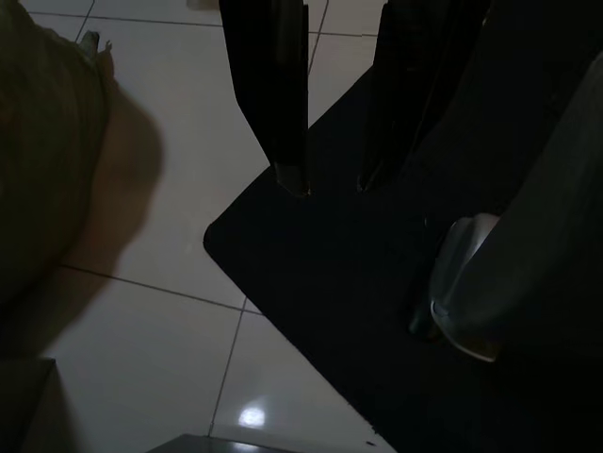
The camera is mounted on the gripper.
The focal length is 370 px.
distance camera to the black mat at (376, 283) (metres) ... 0.56
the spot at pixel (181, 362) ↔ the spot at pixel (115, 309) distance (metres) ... 0.14
